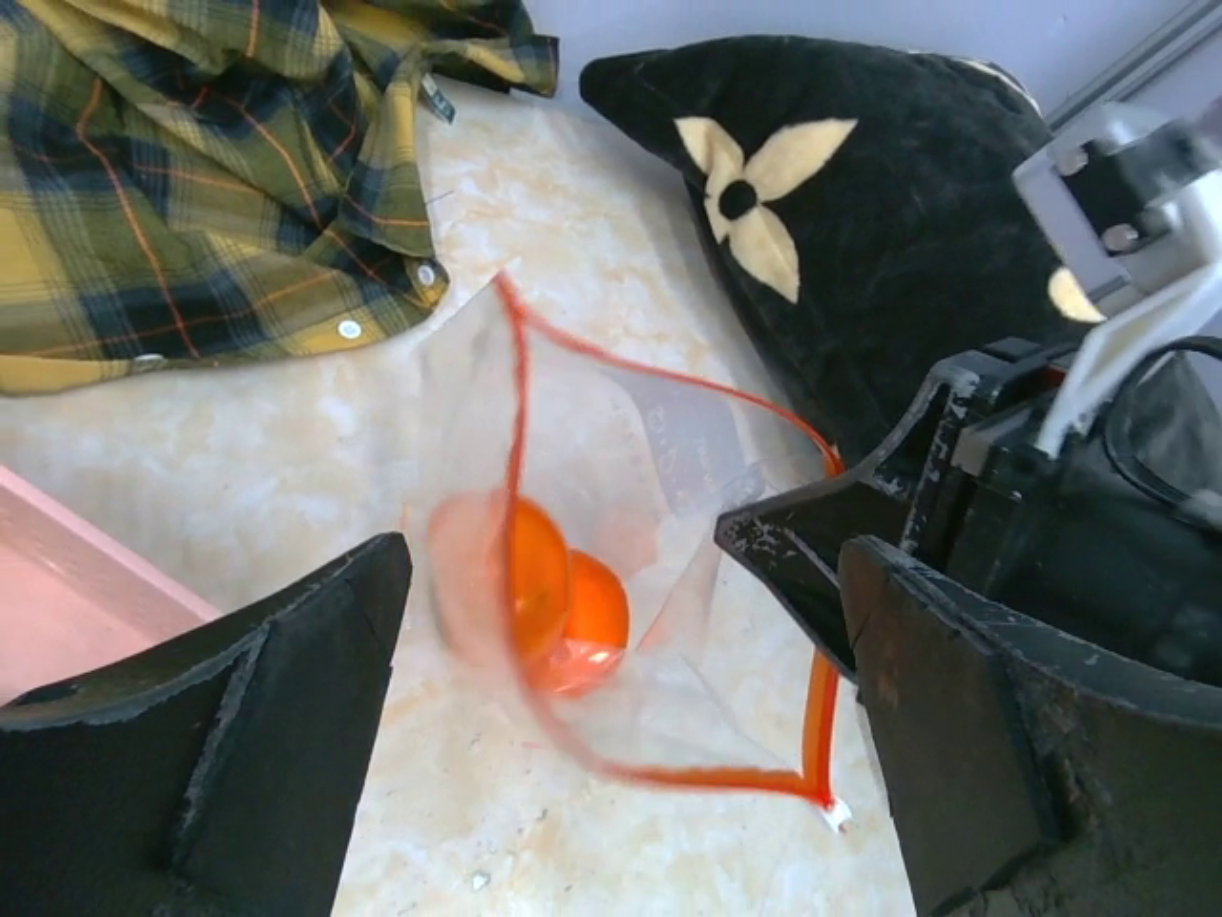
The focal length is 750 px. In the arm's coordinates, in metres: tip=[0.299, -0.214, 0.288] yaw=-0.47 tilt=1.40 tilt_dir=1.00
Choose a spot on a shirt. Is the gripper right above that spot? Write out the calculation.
Shirt: pixel (214, 201)
Going straight down, the gripper lands at: (360, 737)
Gap right in the picture: about -0.129 m
Gap up in the picture: about 0.256 m
Picture right, in the arm's axes = (cos(yaw), sin(yaw)) = (cos(-0.47), sin(-0.47)) = (0.892, -0.453)
Picture up, in the arm's axes = (-sin(yaw), cos(yaw)) = (0.453, 0.892)
Move = gap right * picture right + gap up * picture up = -0.129 * (0.892, -0.453) + 0.256 * (0.453, 0.892) = (0.001, 0.287) m
New position = tip + move = (0.299, -0.214) + (0.001, 0.287) = (0.300, 0.073) m
Length of the move = sqrt(0.001^2 + 0.287^2) = 0.287 m
Lined up (within 0.02 m)? 0.287 >= 0.02, so no
